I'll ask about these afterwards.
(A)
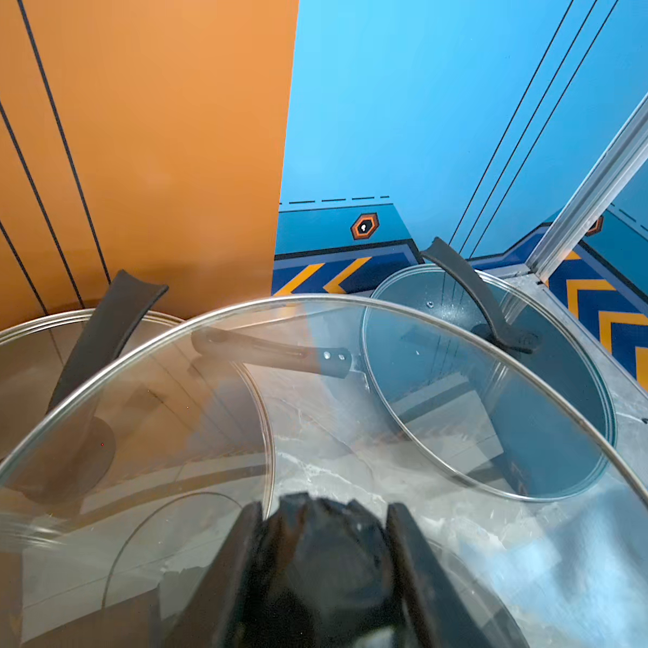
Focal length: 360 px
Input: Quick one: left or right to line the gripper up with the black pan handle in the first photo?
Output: right
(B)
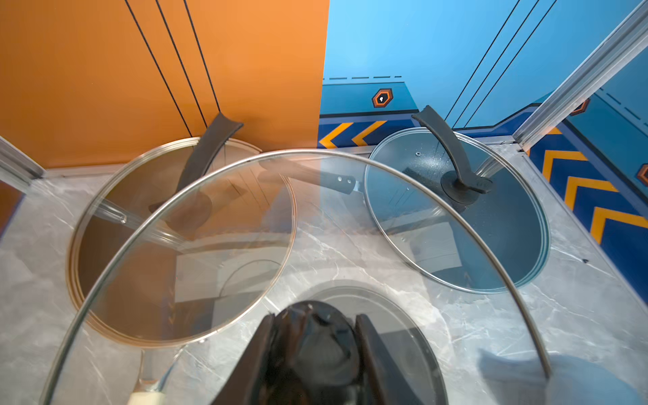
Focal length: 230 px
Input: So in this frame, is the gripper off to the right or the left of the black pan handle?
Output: left
